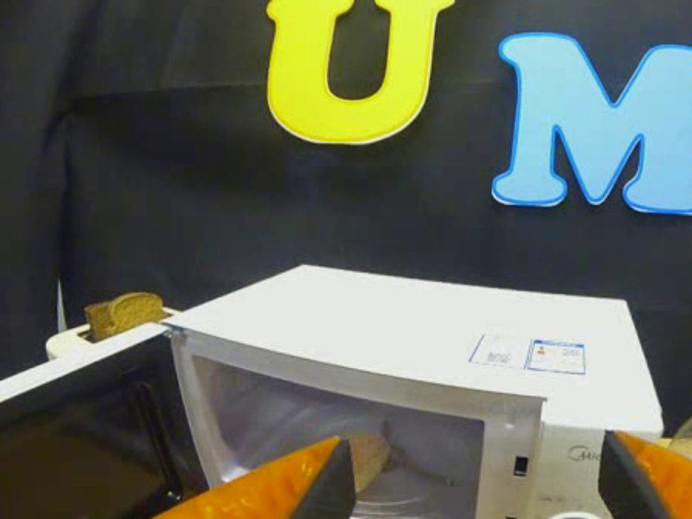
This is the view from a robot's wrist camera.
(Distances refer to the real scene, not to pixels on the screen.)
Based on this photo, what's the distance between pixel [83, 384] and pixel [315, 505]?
10.4 inches
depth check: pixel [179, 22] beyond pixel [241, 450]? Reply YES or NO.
YES
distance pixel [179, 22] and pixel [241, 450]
33.7 inches
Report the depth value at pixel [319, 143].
30.9 inches
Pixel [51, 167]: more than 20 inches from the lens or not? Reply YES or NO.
YES
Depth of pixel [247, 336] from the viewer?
14.5 inches
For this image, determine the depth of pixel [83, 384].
11.9 inches
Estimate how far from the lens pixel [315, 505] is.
4.3 inches
